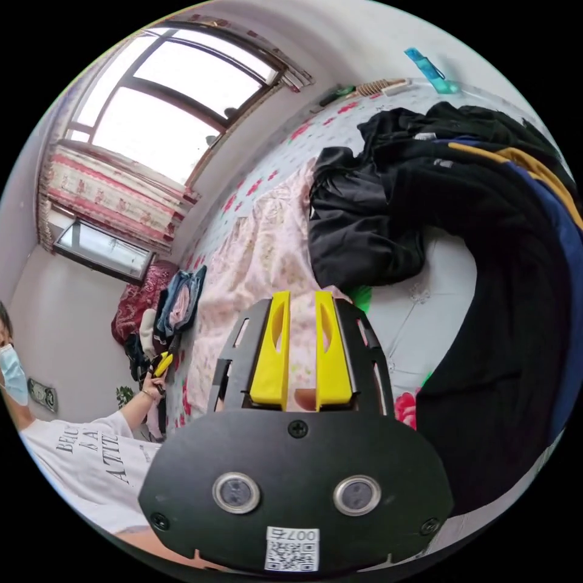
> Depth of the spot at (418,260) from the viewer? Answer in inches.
I'd say 7.9 inches.
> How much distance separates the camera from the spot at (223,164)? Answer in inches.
45.1 inches, roughly.
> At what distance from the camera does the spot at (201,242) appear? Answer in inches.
The depth is 54.1 inches.
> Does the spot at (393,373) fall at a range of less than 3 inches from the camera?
no
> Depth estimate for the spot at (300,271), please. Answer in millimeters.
Maybe 387 millimeters.
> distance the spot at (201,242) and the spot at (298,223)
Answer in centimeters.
Approximately 128.6 centimeters.
